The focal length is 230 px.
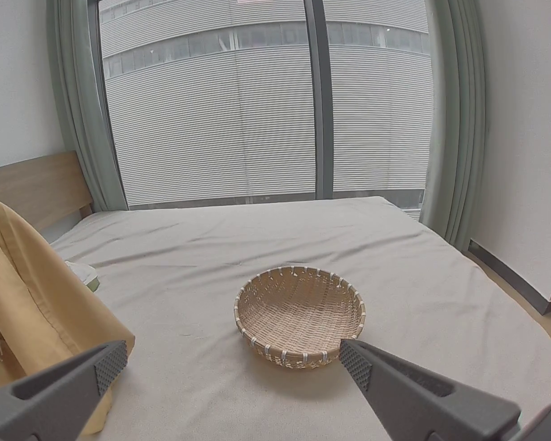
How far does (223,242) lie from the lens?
927mm

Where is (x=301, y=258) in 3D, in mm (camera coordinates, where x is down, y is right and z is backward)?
(127, 89, -797)

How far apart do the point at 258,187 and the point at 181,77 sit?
0.875 metres

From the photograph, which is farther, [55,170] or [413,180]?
[413,180]

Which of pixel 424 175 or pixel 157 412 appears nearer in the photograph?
pixel 157 412

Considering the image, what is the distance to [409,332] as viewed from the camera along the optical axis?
0.475m

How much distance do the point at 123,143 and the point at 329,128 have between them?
4.415 feet

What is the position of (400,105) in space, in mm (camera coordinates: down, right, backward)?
(-688, 783, -1285)

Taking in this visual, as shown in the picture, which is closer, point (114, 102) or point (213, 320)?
point (213, 320)

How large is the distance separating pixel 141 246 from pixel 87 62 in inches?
49.22

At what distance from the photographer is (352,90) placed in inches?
49.53

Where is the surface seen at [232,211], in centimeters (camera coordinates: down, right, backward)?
(-5.4, -23.6, -128.3)

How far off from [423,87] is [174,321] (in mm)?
1759

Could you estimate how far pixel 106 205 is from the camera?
134.9 cm

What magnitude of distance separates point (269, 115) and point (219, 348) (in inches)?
52.08

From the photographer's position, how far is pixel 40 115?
0.908m

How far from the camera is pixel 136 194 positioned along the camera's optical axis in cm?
145.4

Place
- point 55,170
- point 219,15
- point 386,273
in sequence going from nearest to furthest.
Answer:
point 386,273
point 55,170
point 219,15

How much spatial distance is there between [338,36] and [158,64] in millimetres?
1108

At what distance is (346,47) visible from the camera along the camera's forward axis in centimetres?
116.8

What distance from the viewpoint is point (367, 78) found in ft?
4.040

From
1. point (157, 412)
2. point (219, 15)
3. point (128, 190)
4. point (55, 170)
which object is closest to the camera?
point (157, 412)

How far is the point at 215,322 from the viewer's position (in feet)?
1.715
